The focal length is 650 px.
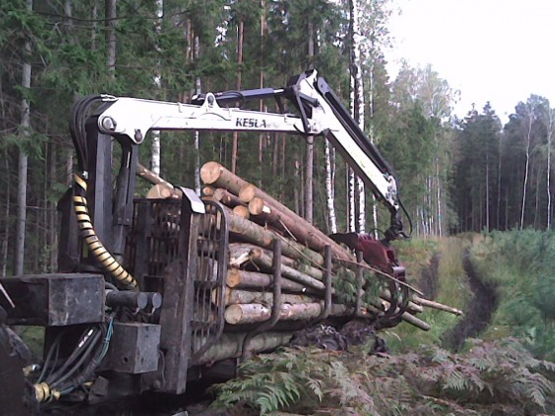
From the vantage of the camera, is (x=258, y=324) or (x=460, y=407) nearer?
(x=460, y=407)

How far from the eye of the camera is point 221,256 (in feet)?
18.6

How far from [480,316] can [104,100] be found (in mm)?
11135

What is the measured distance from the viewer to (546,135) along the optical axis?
58067 millimetres

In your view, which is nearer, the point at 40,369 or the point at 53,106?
the point at 40,369

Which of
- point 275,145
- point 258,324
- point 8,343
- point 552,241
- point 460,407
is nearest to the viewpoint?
point 8,343

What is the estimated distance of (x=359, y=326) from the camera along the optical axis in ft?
27.8

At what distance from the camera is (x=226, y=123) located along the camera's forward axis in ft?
22.8

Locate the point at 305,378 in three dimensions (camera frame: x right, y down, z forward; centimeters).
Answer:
(23, 137, 522)

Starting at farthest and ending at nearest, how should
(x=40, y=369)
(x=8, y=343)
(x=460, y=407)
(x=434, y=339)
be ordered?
(x=434, y=339) > (x=460, y=407) > (x=40, y=369) > (x=8, y=343)

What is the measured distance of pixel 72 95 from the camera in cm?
1192

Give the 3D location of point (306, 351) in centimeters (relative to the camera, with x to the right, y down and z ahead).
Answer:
(28, 138, 628)

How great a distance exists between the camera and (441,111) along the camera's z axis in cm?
5387

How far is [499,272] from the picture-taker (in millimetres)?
18954

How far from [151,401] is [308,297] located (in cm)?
222

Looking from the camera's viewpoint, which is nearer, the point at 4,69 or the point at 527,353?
the point at 527,353

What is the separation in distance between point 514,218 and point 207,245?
61.3 m

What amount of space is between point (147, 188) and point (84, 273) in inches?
260

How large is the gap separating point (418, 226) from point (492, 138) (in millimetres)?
19479

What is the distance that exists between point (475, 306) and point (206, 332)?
37.7 ft

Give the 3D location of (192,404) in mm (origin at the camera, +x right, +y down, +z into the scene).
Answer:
(-816, 1895, 6314)

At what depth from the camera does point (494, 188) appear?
65395 mm

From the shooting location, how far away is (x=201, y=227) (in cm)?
569
